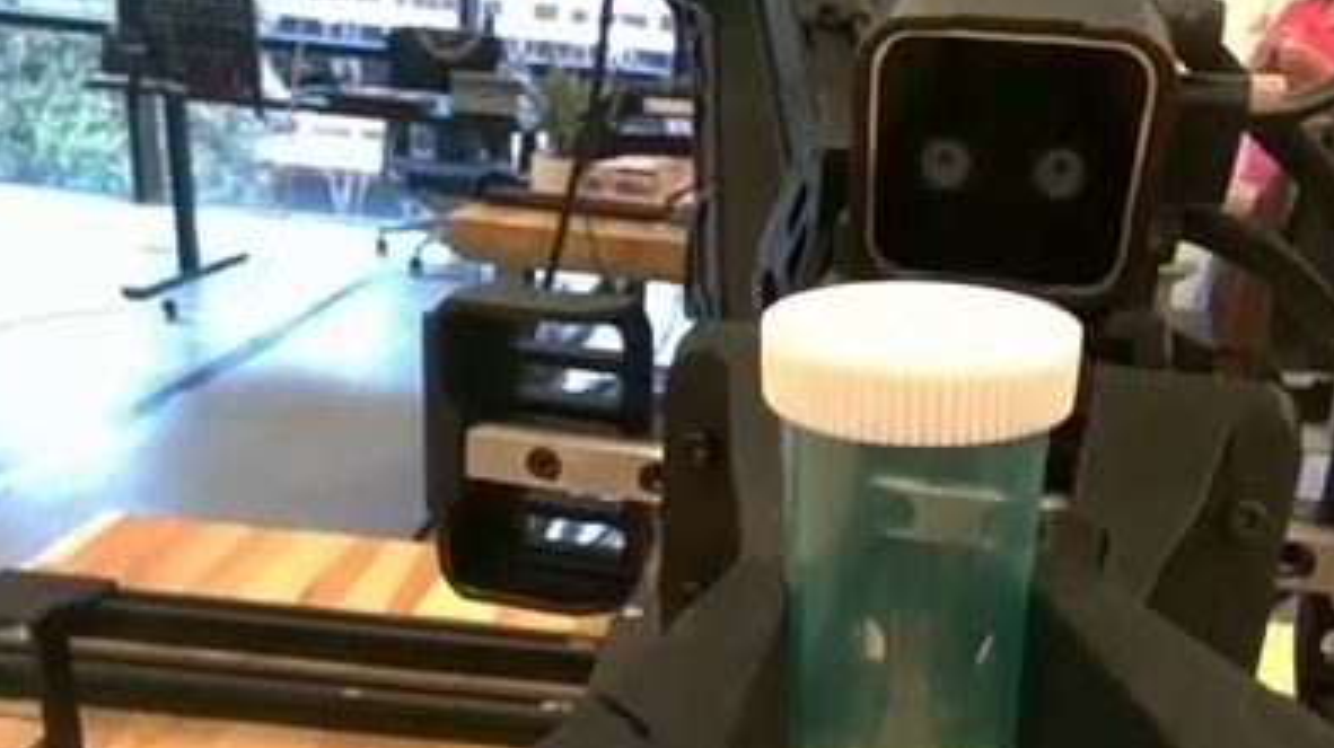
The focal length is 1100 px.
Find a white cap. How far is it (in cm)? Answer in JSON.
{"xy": [909, 367], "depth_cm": 8.3}
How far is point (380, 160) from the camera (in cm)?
396.8
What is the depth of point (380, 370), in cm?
326.6
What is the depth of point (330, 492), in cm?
248.5
